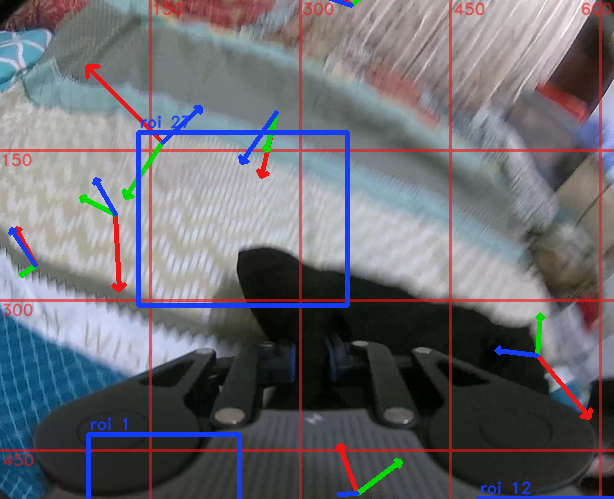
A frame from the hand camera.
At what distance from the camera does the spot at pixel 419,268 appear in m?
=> Approximately 0.378 meters.
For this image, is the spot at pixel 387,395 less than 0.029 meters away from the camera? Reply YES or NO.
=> NO.
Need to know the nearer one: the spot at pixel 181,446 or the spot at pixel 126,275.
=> The spot at pixel 181,446.
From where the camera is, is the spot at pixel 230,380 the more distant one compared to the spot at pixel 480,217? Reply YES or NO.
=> NO.
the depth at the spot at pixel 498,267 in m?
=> Approximately 0.505 meters.
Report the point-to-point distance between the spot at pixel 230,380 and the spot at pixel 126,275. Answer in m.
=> Approximately 0.165 meters.
